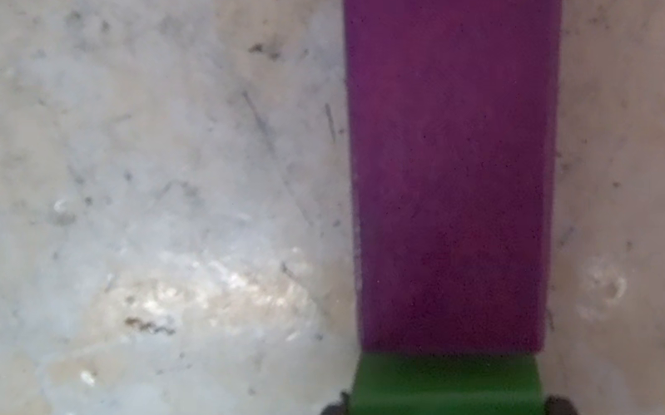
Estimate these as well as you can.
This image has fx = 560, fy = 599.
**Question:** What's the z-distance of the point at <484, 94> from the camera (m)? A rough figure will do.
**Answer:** Its depth is about 0.07 metres.

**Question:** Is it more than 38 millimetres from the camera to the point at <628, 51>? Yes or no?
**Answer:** yes

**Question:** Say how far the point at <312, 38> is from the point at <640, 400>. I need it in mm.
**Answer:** They're about 86 millimetres apart.

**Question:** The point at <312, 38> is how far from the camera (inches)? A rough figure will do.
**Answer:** Somewhere near 4 inches.

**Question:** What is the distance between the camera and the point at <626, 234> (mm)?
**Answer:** It's roughly 91 millimetres from the lens.

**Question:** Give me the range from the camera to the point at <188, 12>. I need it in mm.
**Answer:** 92 millimetres, roughly.

